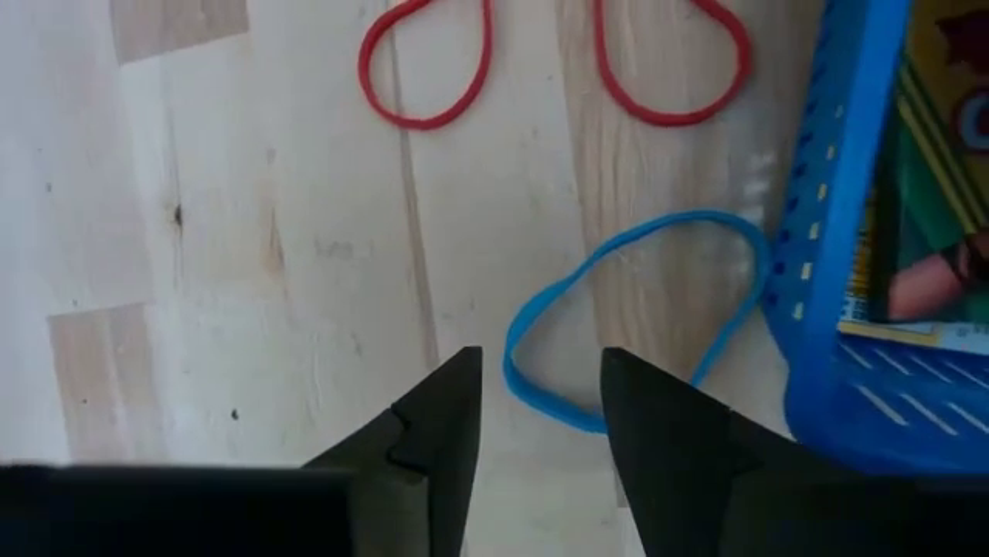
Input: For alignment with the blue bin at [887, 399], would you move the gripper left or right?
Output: Right, as far as I can tell.
